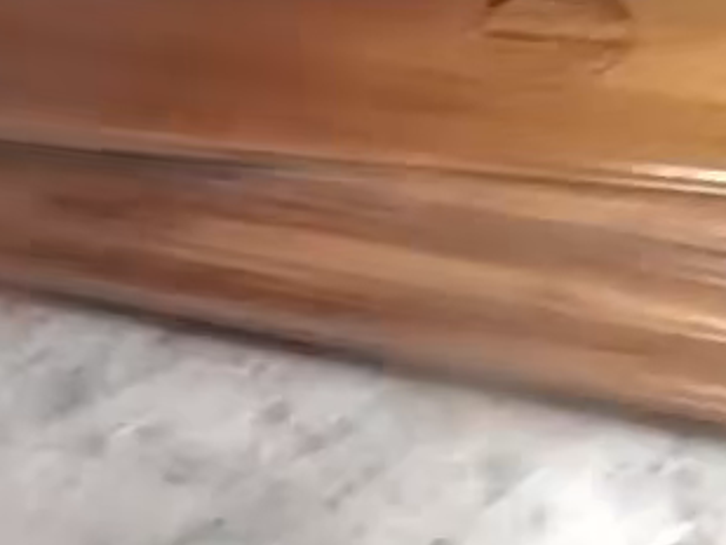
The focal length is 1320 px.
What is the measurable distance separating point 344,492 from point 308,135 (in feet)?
0.574

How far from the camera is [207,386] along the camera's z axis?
27.11 inches

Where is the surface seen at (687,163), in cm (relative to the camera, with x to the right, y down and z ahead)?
(14.8, -5.0, 59.1)

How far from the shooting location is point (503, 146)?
0.602 meters

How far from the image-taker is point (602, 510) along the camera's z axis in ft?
2.072

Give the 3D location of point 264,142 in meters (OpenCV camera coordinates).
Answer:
(-0.044, -0.059, 0.606)

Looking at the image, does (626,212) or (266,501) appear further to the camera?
(266,501)

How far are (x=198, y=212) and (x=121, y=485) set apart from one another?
0.463 ft

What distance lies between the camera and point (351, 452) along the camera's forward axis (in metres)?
0.661

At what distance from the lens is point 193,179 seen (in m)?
0.615

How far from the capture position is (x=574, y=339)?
602mm

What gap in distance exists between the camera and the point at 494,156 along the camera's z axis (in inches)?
23.65

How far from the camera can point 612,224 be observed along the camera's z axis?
586mm

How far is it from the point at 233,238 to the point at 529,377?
0.153 m

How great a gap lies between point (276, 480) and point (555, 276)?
175mm

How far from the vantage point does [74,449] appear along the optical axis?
67.1 cm

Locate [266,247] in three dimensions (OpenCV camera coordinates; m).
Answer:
(-0.044, -0.012, 0.625)

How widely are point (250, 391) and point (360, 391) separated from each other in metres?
0.056

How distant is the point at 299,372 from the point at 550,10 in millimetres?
226

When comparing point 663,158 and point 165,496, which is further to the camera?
point 165,496
